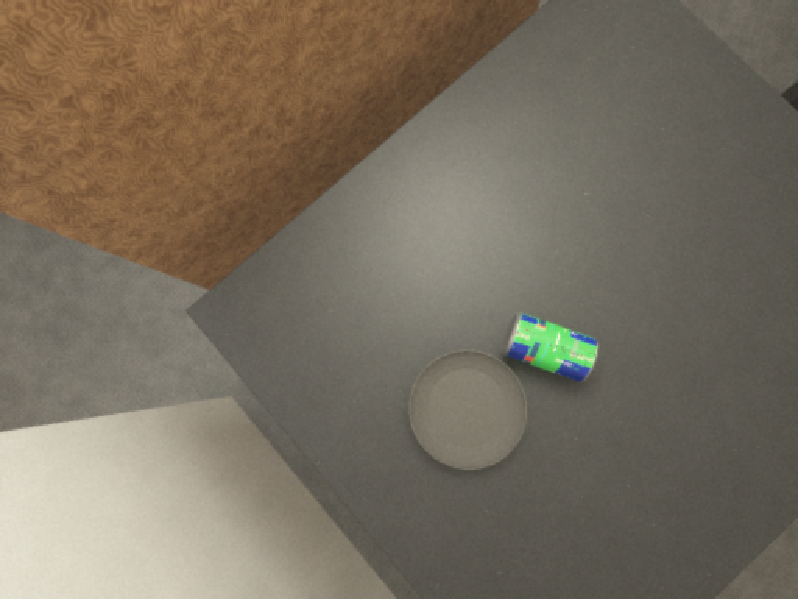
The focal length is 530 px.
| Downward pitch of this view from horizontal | 82 deg |
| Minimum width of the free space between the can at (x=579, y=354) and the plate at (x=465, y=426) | 11mm |
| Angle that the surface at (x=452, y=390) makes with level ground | 0 deg |
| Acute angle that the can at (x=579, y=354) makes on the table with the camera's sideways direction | 20 deg |
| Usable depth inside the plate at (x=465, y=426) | 16mm |
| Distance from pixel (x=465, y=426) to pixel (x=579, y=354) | 196mm |
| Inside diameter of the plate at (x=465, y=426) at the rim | 168mm |
